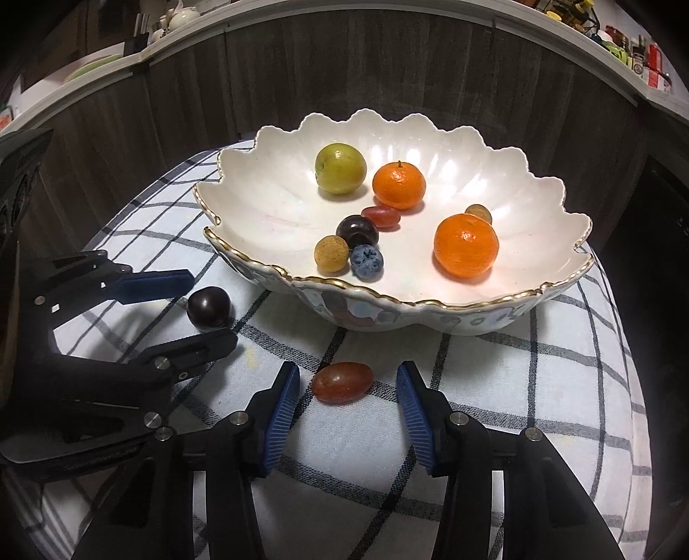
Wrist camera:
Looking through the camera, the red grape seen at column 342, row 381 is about 118 millimeters away.
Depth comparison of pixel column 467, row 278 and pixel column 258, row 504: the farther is pixel column 467, row 278.
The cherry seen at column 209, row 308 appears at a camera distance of 139 millimeters.
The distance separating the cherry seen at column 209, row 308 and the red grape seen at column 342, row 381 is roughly 87 millimeters.
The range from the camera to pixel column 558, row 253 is 130 millimeters.
